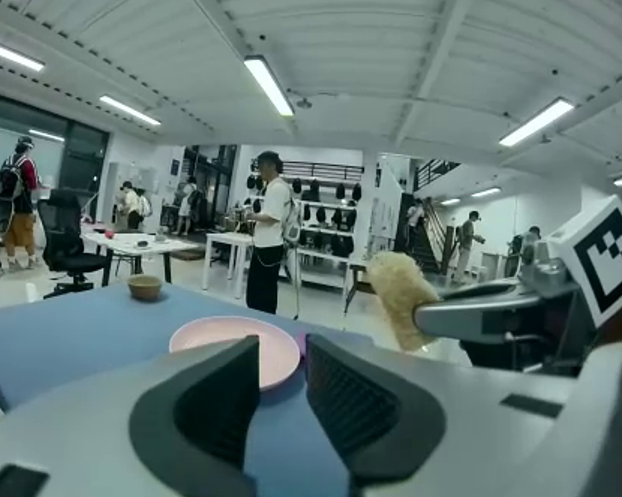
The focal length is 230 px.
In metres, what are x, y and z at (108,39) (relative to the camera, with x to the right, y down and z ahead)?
(-2.138, -2.251, 1.231)

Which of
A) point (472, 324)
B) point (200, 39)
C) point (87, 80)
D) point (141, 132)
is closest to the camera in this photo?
point (472, 324)

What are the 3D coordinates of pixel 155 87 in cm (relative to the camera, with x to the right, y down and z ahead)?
(-228.0, -239.2, 237.3)

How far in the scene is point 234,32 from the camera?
145.8cm

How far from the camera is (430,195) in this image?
16.419ft

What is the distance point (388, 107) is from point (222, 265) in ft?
12.468

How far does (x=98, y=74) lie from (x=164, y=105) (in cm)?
124.8

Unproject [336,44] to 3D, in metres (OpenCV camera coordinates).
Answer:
(0.307, -1.928, 1.664)

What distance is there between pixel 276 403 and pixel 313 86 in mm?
3126

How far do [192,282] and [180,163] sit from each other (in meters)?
2.798

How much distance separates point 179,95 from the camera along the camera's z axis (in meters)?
2.654

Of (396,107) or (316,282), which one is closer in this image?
(396,107)

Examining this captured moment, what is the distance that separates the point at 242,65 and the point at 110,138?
3.475 meters

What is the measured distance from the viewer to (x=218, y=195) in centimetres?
463.2

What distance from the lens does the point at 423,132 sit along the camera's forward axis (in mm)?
3305

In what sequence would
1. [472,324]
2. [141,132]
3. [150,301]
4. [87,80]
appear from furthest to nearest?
[141,132], [87,80], [150,301], [472,324]

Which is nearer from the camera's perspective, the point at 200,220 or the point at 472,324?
the point at 472,324

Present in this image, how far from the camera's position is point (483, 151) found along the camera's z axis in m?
3.437

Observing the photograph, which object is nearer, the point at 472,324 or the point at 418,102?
the point at 472,324

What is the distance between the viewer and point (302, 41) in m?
1.651

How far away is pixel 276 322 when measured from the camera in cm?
63.9

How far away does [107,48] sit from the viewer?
135.5 cm

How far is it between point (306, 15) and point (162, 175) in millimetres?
4544
